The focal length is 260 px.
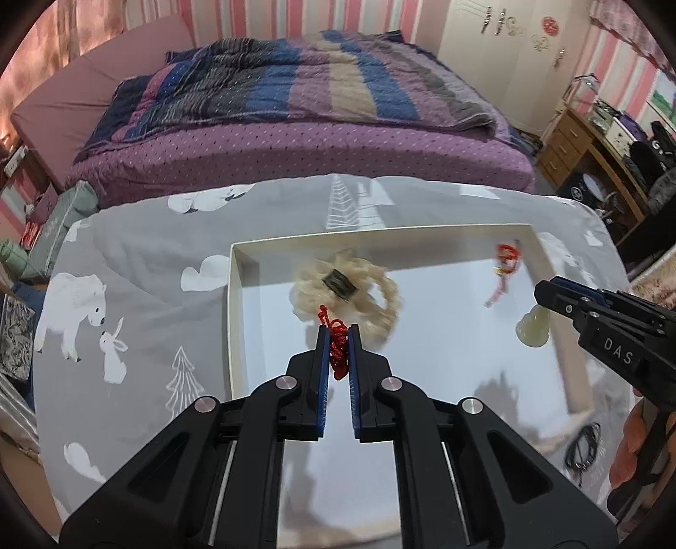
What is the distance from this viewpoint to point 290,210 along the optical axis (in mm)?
260

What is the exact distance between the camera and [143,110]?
2.674ft

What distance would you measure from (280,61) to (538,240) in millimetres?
1418

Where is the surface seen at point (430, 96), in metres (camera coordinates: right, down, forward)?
(0.407, -0.760, 0.909)

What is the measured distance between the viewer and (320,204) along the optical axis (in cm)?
26.6

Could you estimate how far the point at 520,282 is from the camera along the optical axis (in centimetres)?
24.5

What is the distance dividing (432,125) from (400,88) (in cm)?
28.4

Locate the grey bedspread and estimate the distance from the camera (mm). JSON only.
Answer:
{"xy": [140, 321], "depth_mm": 189}

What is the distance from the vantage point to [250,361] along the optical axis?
18.7 centimetres

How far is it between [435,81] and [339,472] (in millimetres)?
1530

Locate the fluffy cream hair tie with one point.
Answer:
[347, 292]

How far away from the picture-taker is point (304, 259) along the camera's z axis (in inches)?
8.68

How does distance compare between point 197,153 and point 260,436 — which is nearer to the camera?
point 260,436

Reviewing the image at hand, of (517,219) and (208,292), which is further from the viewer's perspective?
(517,219)

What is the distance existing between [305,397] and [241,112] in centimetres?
98.6

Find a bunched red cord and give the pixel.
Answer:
[337, 353]

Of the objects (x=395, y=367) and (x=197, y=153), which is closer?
(x=395, y=367)

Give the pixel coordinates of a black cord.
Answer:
(585, 448)

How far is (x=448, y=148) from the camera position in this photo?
82.6 cm

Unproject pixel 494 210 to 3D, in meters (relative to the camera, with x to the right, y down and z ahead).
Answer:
(0.206, -0.078, 0.294)

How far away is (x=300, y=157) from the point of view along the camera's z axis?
0.815 m

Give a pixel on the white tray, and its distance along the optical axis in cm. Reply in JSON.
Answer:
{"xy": [380, 237], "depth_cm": 22.0}
